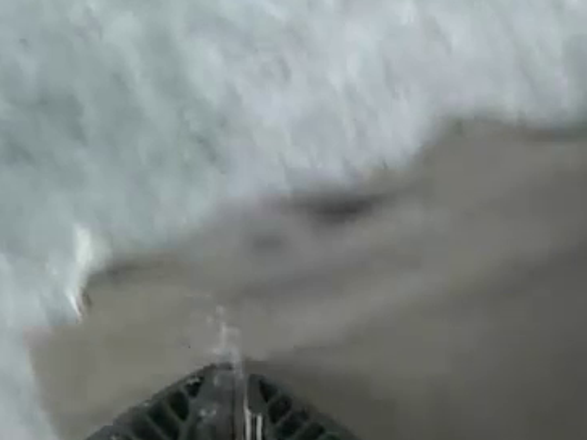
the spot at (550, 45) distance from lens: 14.9 cm
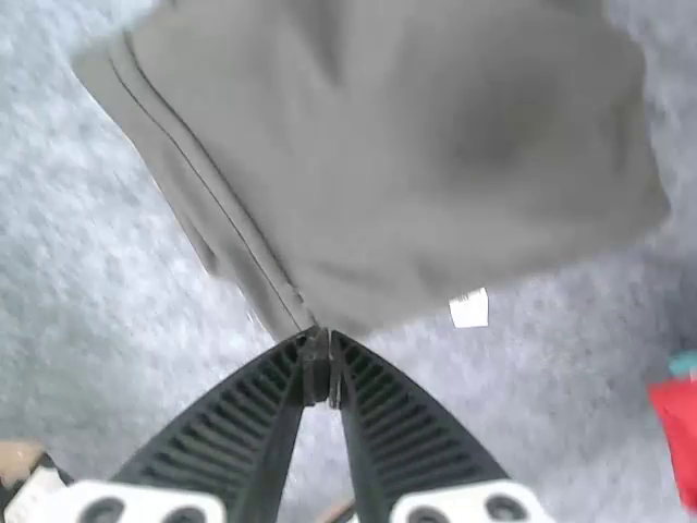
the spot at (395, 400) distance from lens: 10.4 cm
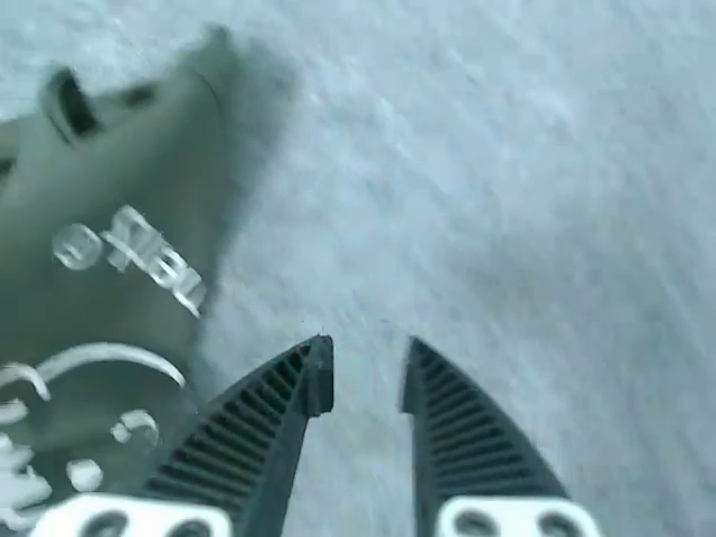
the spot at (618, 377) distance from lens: 22.4 cm
